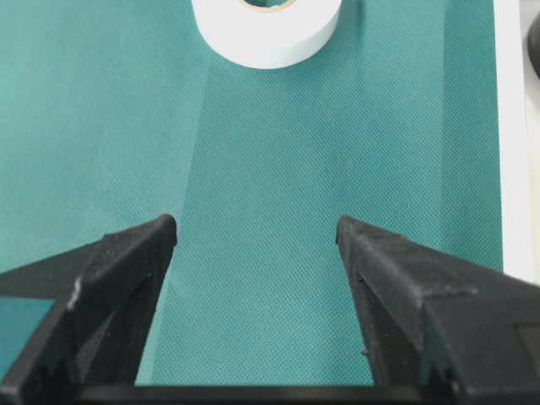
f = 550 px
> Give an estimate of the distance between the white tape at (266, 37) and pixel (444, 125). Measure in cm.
9.5 cm
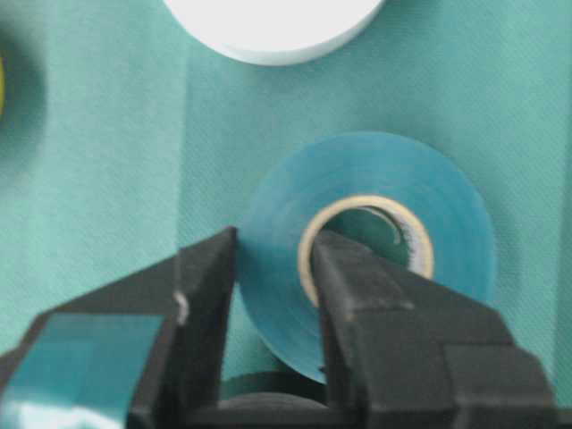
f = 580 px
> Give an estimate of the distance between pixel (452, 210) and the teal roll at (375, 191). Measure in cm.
2.0 cm
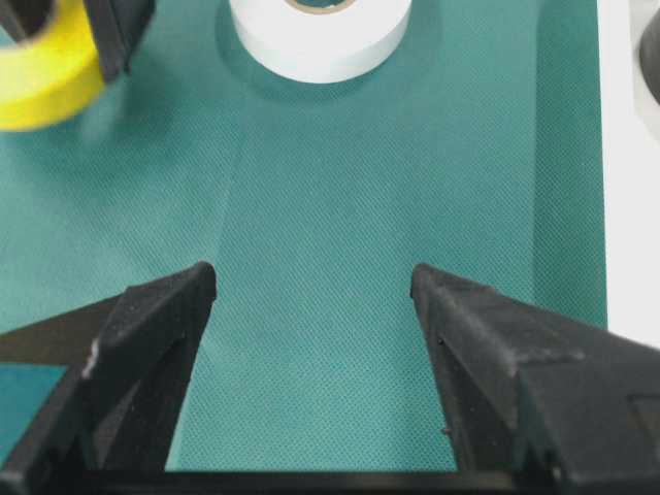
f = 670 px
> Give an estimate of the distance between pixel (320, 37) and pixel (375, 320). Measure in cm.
11.2 cm
